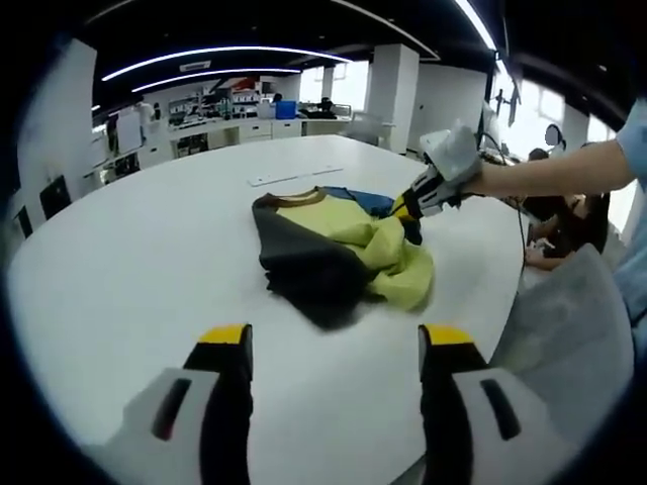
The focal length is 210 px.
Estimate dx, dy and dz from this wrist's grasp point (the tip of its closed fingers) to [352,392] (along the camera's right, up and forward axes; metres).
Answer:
(0.020, -0.089, 0.029)

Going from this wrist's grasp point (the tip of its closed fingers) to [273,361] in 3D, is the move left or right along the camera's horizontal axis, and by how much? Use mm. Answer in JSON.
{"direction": "left", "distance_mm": 54}

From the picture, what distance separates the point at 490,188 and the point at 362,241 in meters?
0.211

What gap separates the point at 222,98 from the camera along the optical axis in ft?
13.601

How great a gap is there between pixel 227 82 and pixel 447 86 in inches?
240.17

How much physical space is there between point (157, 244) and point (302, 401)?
1.135 ft

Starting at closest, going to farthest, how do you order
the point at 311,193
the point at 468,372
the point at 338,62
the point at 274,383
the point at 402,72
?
the point at 468,372
the point at 274,383
the point at 311,193
the point at 402,72
the point at 338,62

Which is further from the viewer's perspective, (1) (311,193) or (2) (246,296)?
(1) (311,193)

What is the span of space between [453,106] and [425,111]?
754 mm

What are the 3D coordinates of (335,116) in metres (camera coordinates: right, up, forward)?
(0.027, 1.718, 2.700)

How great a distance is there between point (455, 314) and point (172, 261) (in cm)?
41.1

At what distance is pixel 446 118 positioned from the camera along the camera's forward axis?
150.15 inches

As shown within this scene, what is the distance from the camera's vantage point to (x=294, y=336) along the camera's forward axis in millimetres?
198

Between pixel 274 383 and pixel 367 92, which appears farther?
pixel 367 92

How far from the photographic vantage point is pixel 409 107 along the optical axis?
379.3cm

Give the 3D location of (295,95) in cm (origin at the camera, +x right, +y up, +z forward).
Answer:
(-124.7, 471.1, 588.4)

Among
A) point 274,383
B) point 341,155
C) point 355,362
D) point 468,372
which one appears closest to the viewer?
point 468,372

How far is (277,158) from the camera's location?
0.714 m

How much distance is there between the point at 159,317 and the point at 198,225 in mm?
203

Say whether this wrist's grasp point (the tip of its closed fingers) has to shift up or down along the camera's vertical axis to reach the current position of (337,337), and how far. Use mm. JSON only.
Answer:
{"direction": "down", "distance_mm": 53}

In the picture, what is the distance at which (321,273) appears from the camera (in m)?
0.228

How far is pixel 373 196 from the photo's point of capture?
1.554 ft

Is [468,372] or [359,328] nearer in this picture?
[468,372]

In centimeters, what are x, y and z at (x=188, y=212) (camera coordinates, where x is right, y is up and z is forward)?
(-30.7, 5.2, 37.5)

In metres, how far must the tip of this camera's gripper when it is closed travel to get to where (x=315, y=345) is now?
0.091

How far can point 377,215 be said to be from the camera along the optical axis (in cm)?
38.9

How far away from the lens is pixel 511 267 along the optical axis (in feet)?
1.015
